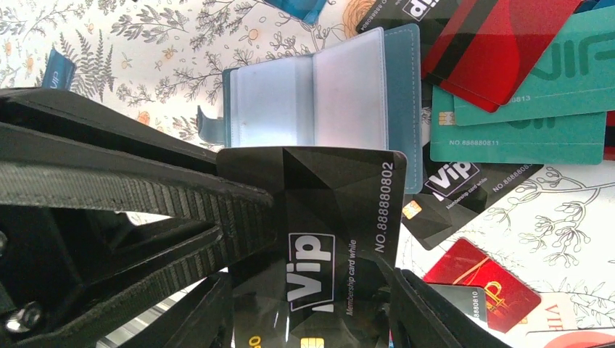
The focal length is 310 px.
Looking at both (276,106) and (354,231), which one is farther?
(276,106)

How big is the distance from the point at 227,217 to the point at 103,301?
3.8 cm

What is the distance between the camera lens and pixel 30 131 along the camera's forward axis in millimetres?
69

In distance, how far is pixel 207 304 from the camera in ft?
0.240

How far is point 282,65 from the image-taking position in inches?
8.97

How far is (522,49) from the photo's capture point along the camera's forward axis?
17.4 cm

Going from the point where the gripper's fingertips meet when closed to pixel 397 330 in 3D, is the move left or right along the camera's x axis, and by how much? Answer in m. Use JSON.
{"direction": "right", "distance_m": 0.024}

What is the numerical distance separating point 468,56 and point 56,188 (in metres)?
0.207

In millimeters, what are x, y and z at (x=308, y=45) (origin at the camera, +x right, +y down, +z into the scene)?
(0, -99, 235)

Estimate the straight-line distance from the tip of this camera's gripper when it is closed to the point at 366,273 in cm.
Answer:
1.6

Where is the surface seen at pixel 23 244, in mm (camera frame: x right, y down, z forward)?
(-68, 16, 73)

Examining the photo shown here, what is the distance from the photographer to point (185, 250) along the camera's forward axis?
84 mm

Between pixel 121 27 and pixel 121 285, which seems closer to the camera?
pixel 121 285

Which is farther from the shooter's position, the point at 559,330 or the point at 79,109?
the point at 559,330

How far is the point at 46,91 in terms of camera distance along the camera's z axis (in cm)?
9.0

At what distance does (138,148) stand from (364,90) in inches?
5.49

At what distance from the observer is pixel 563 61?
16.7 cm

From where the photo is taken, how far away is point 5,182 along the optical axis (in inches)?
2.37

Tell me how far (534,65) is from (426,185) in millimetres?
89

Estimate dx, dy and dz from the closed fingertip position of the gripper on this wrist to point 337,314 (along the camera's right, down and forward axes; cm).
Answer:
(0.7, 1.0, 0.4)

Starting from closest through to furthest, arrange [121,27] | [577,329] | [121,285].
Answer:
[121,285], [577,329], [121,27]

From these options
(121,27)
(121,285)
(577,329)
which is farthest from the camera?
(121,27)

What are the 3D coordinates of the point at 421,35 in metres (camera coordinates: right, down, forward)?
(0.073, -0.091, 0.199)

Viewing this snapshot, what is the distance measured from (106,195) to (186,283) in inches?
1.24

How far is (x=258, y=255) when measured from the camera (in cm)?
9.4

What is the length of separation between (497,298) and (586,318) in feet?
0.139

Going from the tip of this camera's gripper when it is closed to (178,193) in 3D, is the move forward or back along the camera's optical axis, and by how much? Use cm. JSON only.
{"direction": "back", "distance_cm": 2.1}
